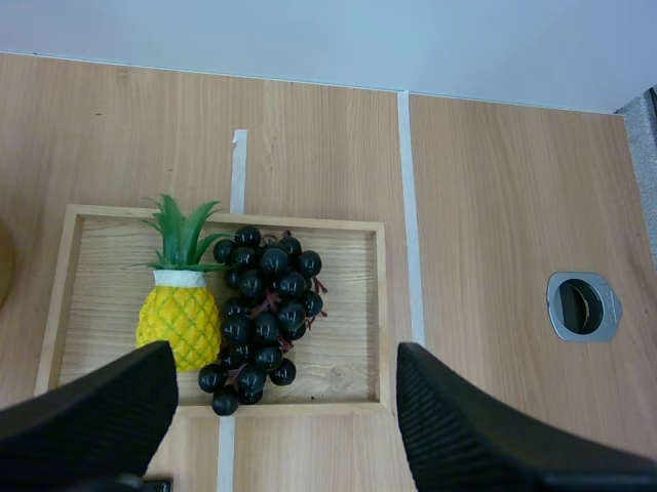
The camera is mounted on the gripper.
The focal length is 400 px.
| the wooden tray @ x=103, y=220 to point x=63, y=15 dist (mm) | 169 |
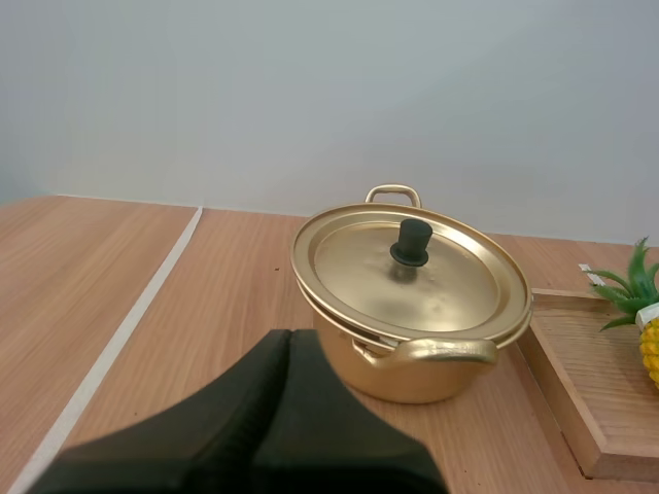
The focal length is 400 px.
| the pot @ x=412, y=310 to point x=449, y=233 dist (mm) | 115 |
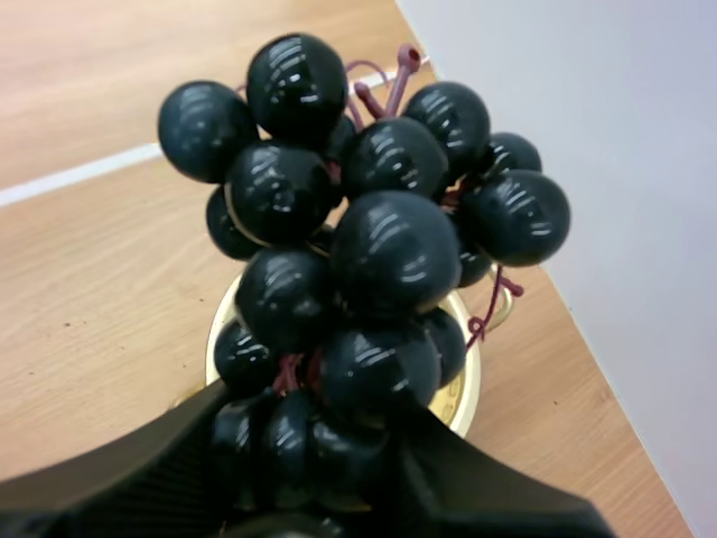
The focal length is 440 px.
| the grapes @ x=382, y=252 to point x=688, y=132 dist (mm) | 251 |
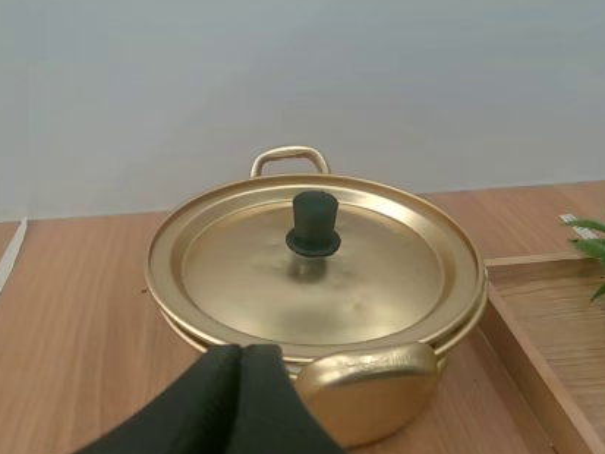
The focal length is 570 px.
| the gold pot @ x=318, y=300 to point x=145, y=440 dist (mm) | 186 |
